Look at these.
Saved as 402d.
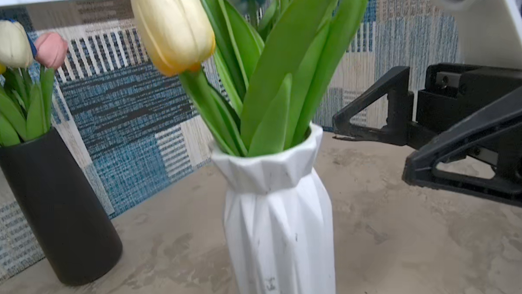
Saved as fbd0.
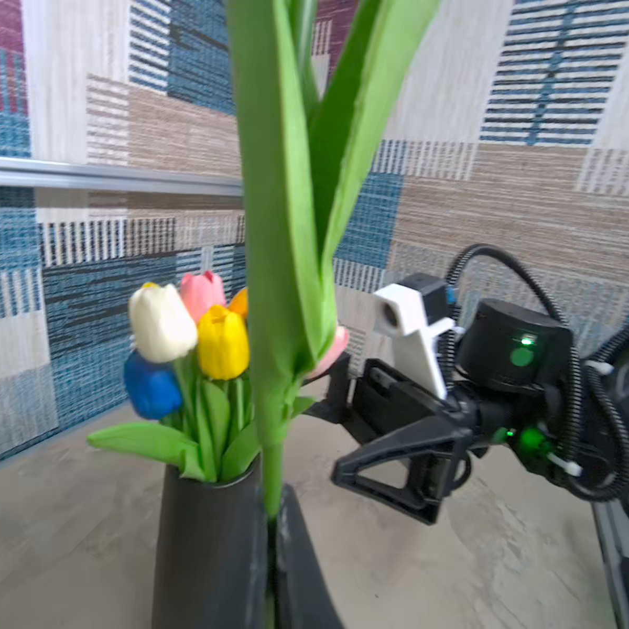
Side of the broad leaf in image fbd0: left.
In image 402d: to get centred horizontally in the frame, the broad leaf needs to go left.
